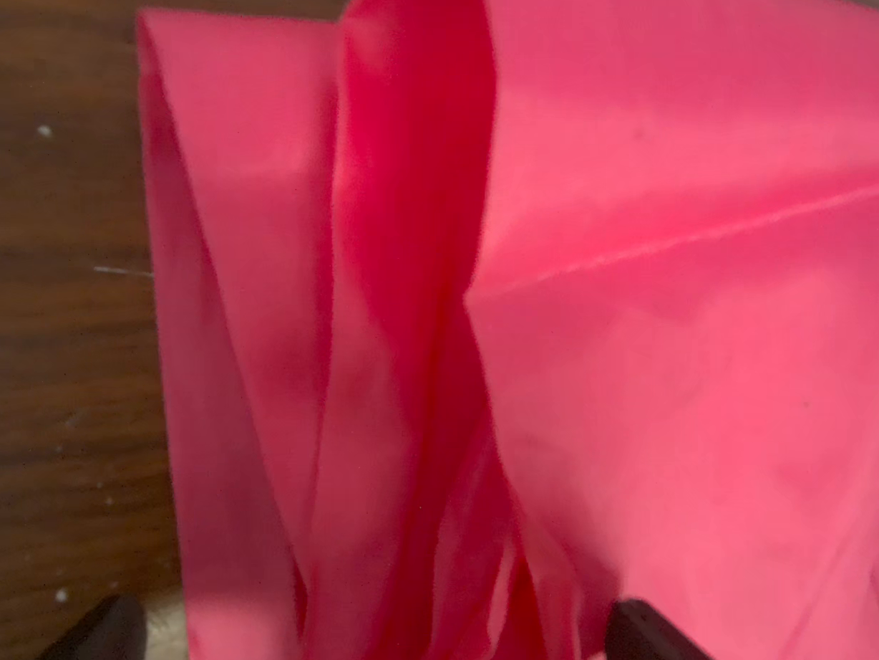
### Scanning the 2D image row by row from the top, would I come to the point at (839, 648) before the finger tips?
no

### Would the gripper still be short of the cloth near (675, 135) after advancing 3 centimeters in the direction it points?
no

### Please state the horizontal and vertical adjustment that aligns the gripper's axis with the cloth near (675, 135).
4.5 centimeters to the right / 7.9 centimeters up

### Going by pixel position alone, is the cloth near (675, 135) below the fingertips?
no

